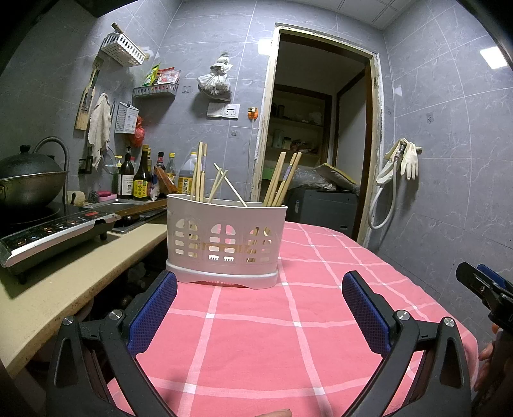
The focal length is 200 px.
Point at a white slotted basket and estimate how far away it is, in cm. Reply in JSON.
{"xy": [221, 242], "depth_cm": 27.3}
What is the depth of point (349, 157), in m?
1.728
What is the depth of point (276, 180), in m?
0.334
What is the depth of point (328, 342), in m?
0.182
